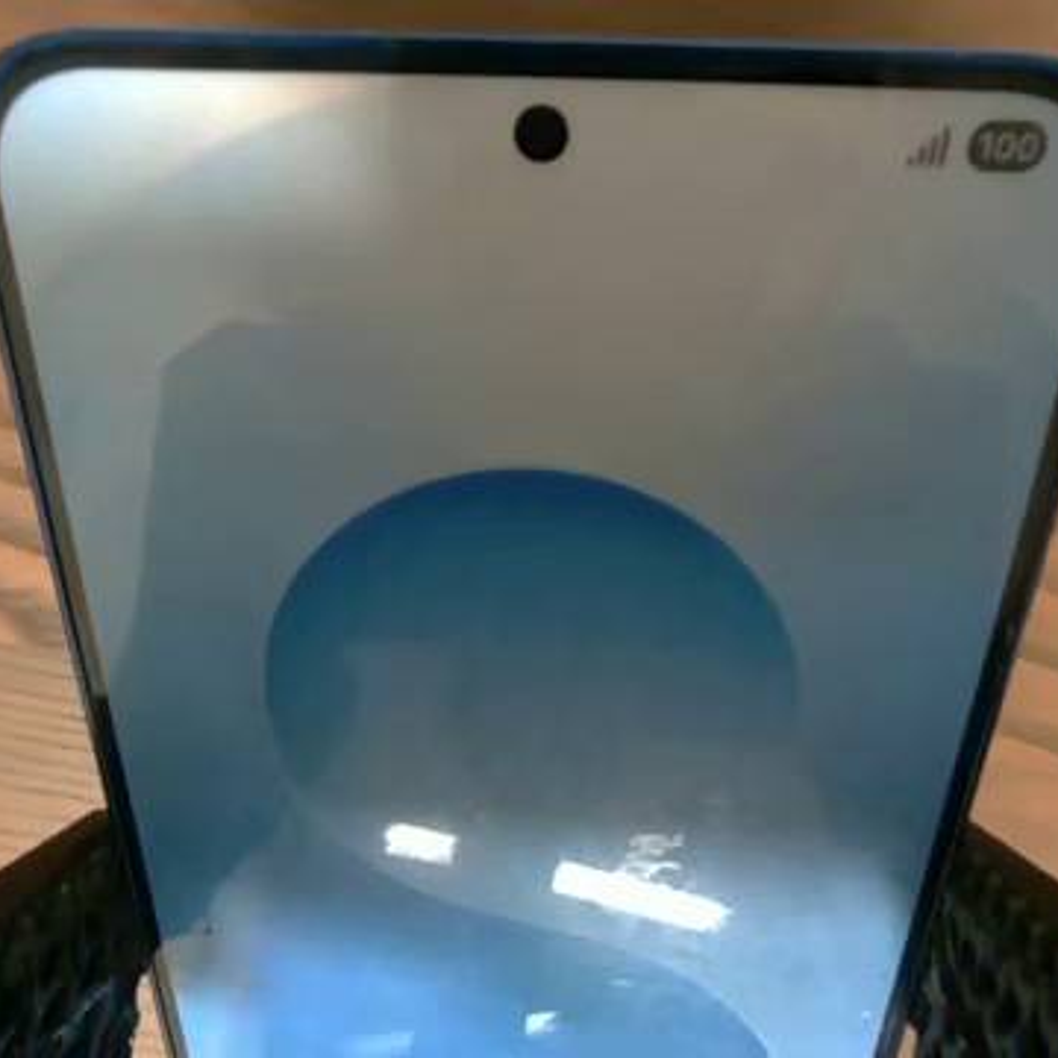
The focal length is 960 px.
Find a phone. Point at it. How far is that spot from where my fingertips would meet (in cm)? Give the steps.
Where the fingertips would meet: pixel (529, 868), depth: about 9.5 cm
Phone: pixel (553, 348), depth: about 6.6 cm
Ahead = object depth - fingertip depth = 6.6 - 9.5 = -2.9 cm
Right of the fingertips: about 0.2 cm
Down from the fingertips: about -4.6 cm
Straight-line distance = sqrt(ahead^2 + right^2 + down^2) = sqrt((-2.9)^2 + 0.2^2 + (-4.6)^2) = 5.4 cm
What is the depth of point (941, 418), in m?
0.067
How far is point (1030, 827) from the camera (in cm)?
18.2
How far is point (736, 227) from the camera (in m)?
0.062
